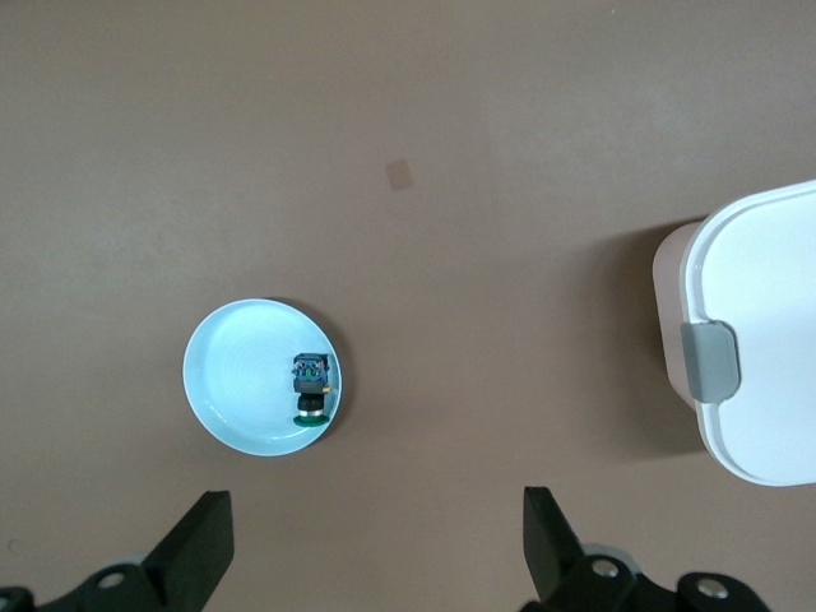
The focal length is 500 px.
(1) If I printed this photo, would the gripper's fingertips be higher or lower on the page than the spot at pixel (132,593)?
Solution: The gripper's fingertips are higher in the photo.
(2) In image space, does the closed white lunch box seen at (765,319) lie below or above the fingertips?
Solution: The closed white lunch box seen at (765,319) appears above the fingertips in the frame.
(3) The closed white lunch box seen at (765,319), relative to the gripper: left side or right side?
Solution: Right, I think.
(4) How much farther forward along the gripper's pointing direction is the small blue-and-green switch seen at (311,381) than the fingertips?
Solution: About 0.376 m, forward only.
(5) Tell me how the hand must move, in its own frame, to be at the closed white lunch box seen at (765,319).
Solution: It's 0.278 m to the right, 0.038 m up and 0.211 m forward.
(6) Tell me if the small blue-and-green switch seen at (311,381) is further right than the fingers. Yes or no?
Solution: no
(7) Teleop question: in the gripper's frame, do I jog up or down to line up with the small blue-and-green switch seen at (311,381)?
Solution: Move the gripper down.
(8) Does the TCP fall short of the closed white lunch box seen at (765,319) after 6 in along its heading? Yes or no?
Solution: yes
